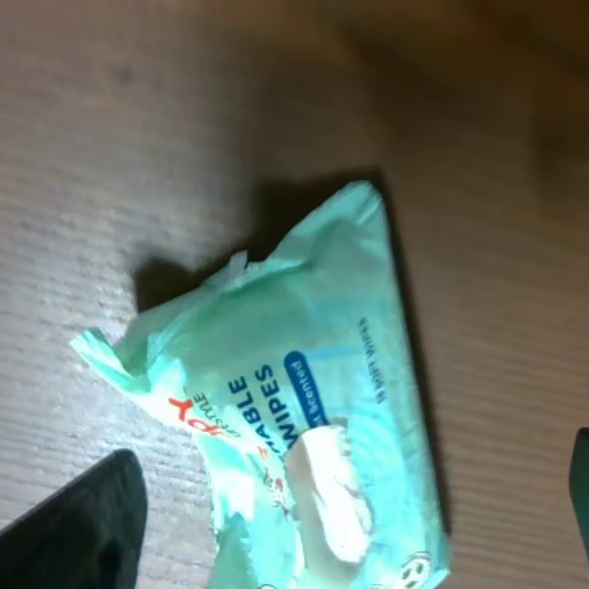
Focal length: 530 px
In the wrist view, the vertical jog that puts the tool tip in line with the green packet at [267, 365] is 1 centimeter up.
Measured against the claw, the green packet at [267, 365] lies left.
